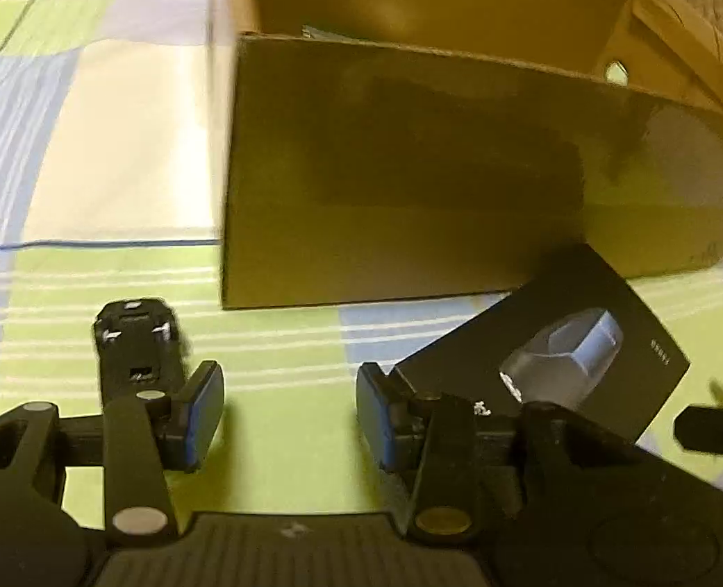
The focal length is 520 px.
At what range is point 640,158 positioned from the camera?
177 millimetres

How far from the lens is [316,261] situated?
0.629ft

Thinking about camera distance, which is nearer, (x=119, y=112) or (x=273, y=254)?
(x=273, y=254)

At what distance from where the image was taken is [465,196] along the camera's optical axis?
0.175 metres

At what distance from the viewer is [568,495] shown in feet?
0.222

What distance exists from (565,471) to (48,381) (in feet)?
0.592

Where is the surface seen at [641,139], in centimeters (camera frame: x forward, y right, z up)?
(16.7, 10.6, 5.4)

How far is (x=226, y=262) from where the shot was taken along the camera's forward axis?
183 millimetres

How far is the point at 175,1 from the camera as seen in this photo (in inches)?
13.35

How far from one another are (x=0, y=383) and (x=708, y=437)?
273 millimetres

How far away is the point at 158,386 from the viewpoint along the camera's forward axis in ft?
0.540

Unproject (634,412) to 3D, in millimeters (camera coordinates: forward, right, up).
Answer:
(178, 107, -47)

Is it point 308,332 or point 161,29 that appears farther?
point 161,29

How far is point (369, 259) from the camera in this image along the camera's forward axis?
0.198m

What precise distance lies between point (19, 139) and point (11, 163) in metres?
0.020

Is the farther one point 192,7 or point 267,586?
point 192,7

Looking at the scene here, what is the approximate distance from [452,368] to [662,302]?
191 mm
